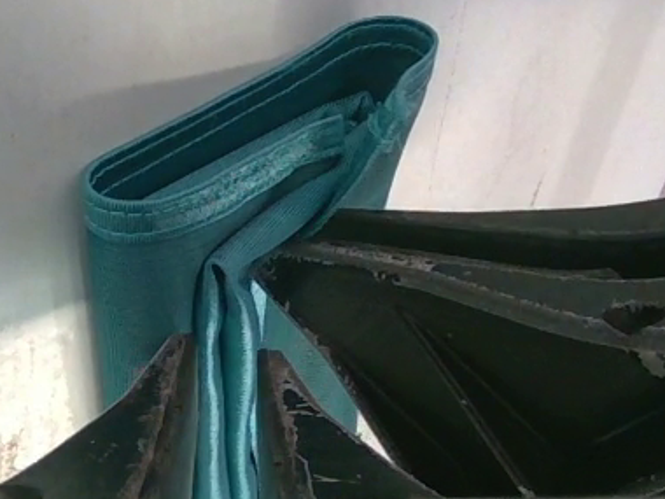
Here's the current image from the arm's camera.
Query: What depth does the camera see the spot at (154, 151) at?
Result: Roughly 141 mm from the viewpoint.
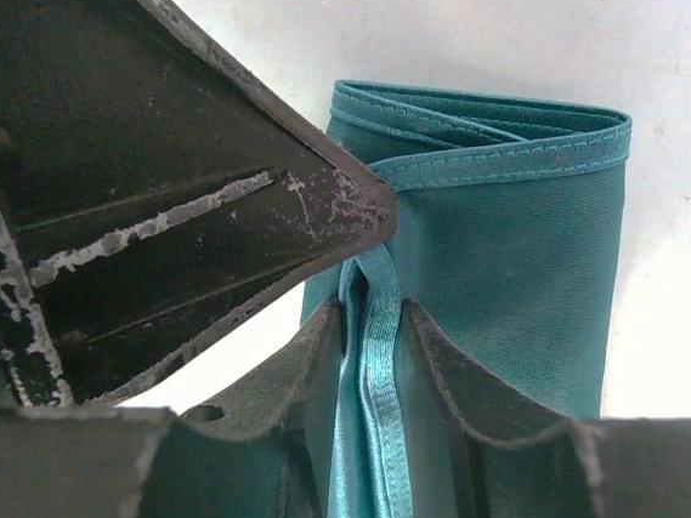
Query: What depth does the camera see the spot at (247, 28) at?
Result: Roughly 146 mm from the viewpoint.
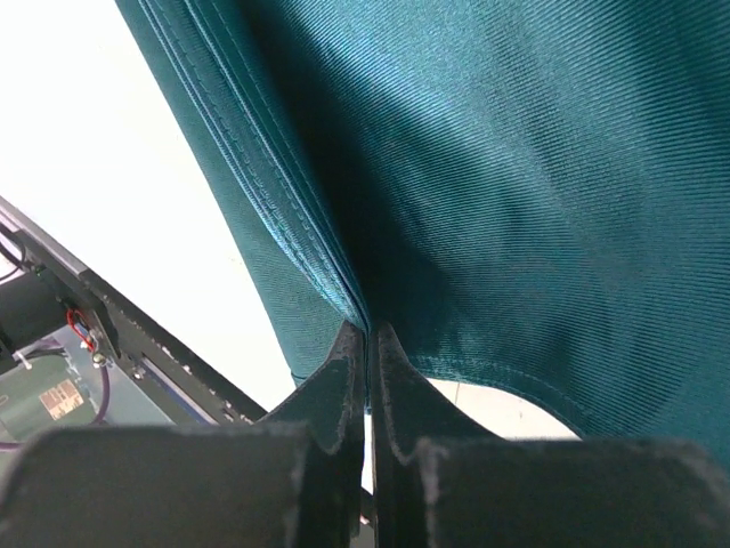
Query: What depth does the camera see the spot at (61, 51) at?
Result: Roughly 233 mm from the viewpoint.
